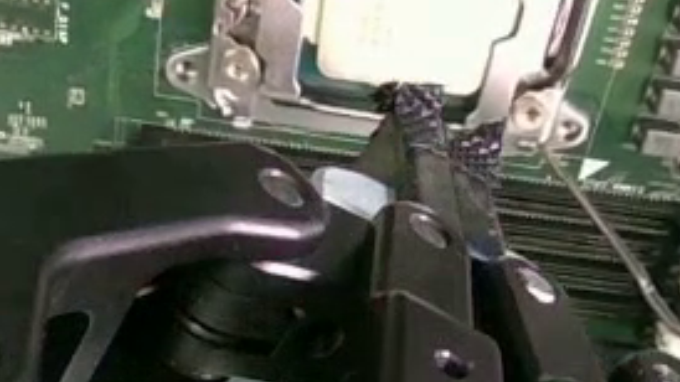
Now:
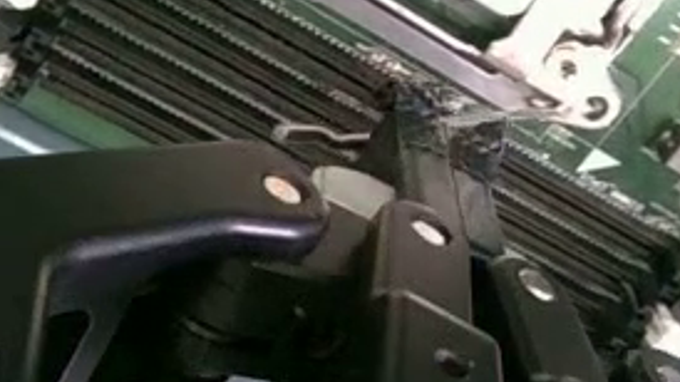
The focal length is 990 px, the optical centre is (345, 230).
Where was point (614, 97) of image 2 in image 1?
[581, 118]
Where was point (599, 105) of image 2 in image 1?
[572, 126]
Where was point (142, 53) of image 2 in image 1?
hidden
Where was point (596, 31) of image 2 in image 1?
[543, 75]
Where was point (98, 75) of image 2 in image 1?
hidden
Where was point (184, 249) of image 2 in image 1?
on the gripper
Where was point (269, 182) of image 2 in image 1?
on the gripper
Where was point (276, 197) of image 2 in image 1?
on the gripper
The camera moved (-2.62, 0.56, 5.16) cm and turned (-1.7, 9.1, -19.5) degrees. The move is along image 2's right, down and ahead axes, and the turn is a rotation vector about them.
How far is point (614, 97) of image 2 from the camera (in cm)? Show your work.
In image 1: (581, 118)
Lens distortion: small
Corrected for the turn = (581, 118) rotated by (1.7, -9.1, 19.5) degrees = (451, 149)
Parallax in x = 451 - 614 = -163 px
Pixels from centre = 451 - 345 = 106 px
Depth = (focal length · move right - pixels from centre · move ahead) / parallax = (990 · (-2.62) - 106 · 5.16) / (-163) = (-2593.8 - 546.96) / (-163) = -3140.76 / (-163) = 19.3 cm
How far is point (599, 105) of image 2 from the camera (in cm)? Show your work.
In image 1: (572, 126)
Lens distortion: small
Corrected for the turn = (572, 126) rotated by (1.7, -9.1, 19.5) degrees = (440, 154)
Parallax in x = 440 - 599 = -159 px
Pixels from centre = 440 - 345 = 95 px
Depth = (focal length · move right - pixels from centre · move ahead) / parallax = (990 · (-2.62) - 95 · 5.16) / (-159) = (-2593.8 - 490.2) / (-159) = -3084 / (-159) = 19.4 cm
